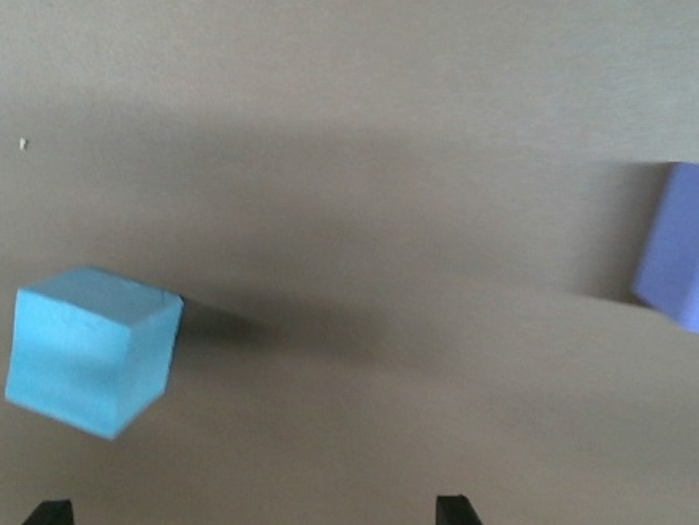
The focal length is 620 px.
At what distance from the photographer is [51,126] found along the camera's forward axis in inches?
12.33

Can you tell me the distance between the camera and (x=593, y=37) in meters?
0.27

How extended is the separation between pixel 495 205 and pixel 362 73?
8.6 cm

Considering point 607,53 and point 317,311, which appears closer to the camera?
point 607,53

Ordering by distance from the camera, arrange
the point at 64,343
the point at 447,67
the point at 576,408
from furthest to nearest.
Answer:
the point at 576,408
the point at 447,67
the point at 64,343

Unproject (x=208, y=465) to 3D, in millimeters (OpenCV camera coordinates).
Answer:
(-81, 116, 341)

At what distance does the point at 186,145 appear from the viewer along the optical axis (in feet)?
1.00

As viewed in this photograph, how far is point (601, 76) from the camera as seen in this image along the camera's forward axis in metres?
0.27

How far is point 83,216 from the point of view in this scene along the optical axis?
12.64 inches

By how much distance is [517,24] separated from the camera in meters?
0.27

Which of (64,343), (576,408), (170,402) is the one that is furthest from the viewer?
(170,402)

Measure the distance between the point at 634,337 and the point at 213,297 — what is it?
0.674 ft

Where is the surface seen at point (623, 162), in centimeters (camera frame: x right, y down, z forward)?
(11.8, -4.3, 27.7)

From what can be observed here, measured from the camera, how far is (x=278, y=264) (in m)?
0.31

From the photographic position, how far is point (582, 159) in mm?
280

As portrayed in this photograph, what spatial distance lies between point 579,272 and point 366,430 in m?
0.13

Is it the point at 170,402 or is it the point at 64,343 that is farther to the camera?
the point at 170,402

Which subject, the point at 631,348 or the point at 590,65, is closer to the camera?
the point at 590,65

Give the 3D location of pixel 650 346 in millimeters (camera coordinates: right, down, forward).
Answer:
(138, 39, 292)

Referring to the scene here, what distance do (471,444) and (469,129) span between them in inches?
6.15

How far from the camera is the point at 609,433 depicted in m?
0.30

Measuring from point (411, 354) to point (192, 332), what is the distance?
117 mm
